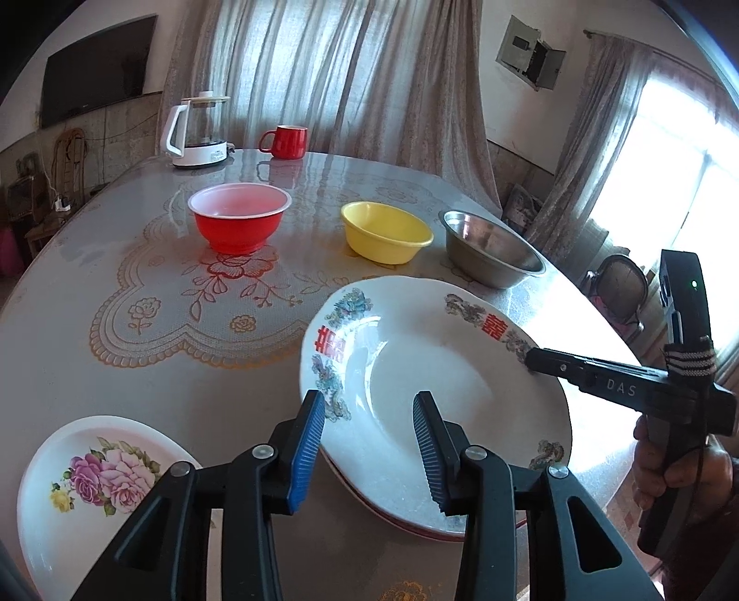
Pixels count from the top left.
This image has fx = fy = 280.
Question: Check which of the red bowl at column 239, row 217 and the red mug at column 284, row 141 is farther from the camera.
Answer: the red mug

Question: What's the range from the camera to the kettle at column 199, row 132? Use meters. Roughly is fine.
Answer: approx. 0.43 m

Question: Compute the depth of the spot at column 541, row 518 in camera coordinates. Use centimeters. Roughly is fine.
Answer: approx. 5 cm

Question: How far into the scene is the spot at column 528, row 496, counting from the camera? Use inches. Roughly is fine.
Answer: approx. 2 in

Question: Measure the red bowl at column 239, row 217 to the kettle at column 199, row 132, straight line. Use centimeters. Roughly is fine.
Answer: approx. 44 cm

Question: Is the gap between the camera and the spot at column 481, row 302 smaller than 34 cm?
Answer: yes

